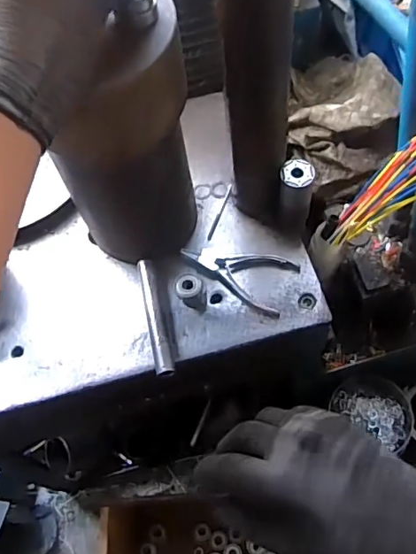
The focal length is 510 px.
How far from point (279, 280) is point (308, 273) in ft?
0.117

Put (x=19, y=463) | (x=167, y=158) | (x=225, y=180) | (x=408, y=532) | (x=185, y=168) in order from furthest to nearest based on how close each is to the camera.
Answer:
(x=19, y=463) → (x=225, y=180) → (x=185, y=168) → (x=167, y=158) → (x=408, y=532)

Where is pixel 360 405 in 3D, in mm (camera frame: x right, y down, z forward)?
(238, 200, 755)

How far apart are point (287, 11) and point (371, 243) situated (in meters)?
0.352

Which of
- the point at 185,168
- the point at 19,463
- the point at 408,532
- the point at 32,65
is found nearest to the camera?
the point at 408,532

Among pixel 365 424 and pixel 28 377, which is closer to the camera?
pixel 28 377

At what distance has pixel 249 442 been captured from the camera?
1.080ft

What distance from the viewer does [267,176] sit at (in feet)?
1.880

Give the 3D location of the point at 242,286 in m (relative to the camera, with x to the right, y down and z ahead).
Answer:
(0.041, 0.012, 0.579)

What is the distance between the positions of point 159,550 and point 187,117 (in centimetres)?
68.0

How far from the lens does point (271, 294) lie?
57.3 cm

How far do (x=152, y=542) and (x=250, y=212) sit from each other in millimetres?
573

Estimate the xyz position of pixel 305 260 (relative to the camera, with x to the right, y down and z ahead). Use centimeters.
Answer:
(11.5, -1.8, 59.0)

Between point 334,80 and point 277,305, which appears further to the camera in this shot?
point 334,80

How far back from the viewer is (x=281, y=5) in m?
0.420

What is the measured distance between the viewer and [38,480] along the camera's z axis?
88.3cm

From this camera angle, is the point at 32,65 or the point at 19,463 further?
the point at 19,463

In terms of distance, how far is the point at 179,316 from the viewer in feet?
1.875

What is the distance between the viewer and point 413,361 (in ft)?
3.050

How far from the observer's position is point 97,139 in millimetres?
444

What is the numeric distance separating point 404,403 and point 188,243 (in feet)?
1.367

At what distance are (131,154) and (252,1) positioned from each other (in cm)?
15.4

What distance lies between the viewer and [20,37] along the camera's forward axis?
1.075 ft
